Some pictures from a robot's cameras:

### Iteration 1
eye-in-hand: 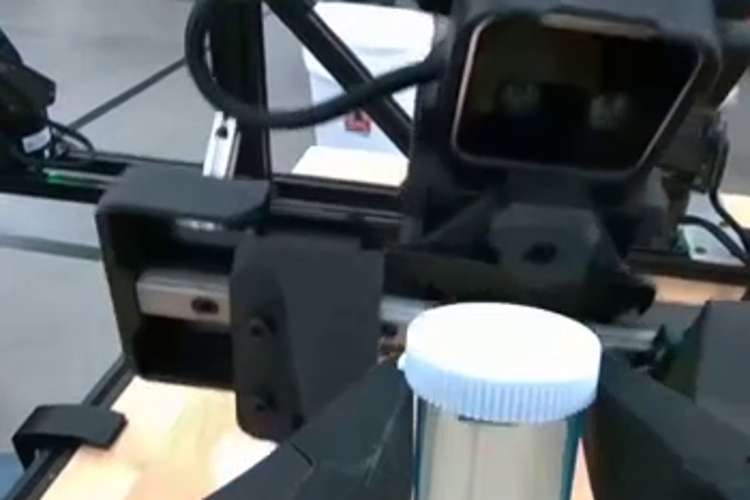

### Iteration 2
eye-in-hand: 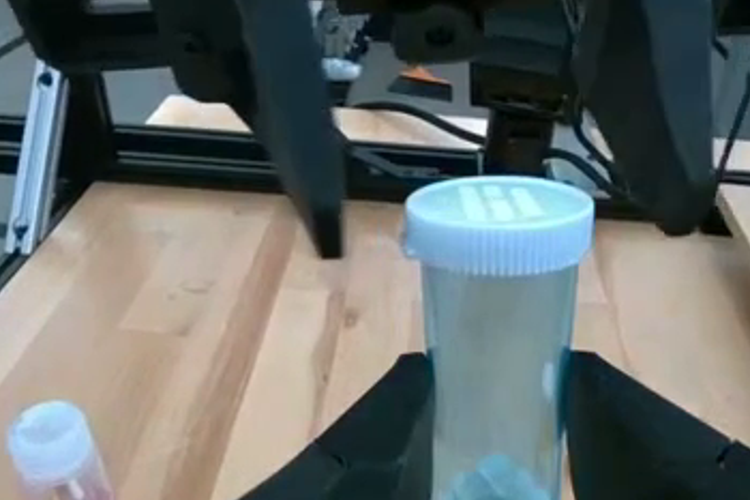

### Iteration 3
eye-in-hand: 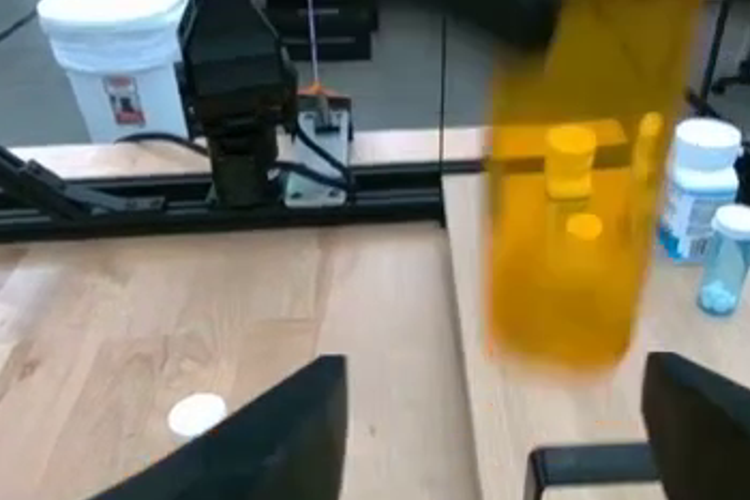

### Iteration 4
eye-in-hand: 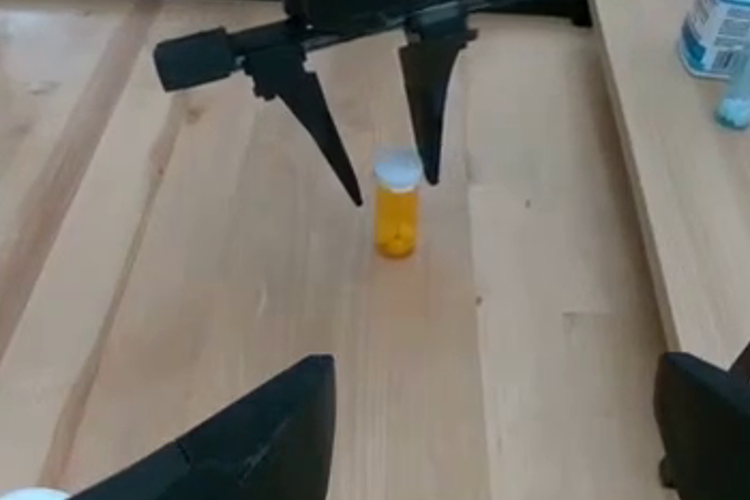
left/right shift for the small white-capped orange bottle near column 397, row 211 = Left 1 in.
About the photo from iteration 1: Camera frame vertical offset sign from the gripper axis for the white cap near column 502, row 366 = Up.
